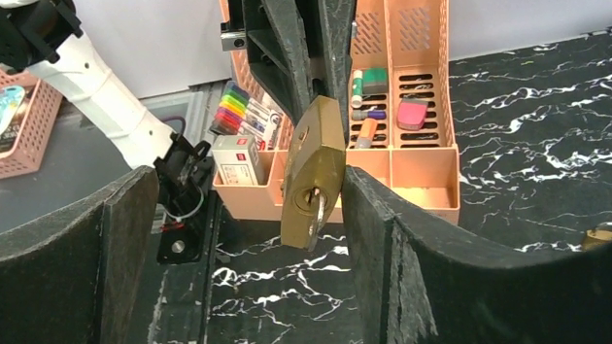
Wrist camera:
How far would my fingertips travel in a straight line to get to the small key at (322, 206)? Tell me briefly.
From the fingertips, the distance to the small key at (322, 206) comes to 2.9 cm.
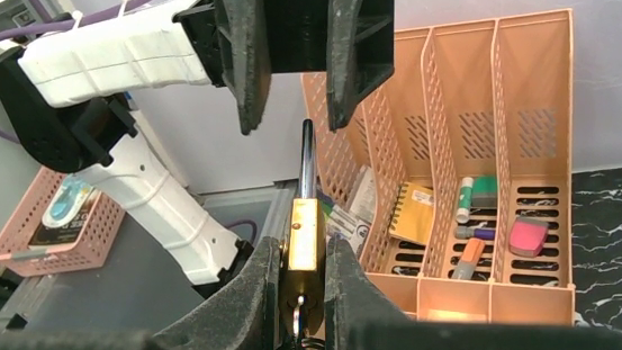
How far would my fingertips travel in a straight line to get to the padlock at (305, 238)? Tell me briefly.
From the fingertips, the distance to the padlock at (305, 238) comes to 1.9 cm.
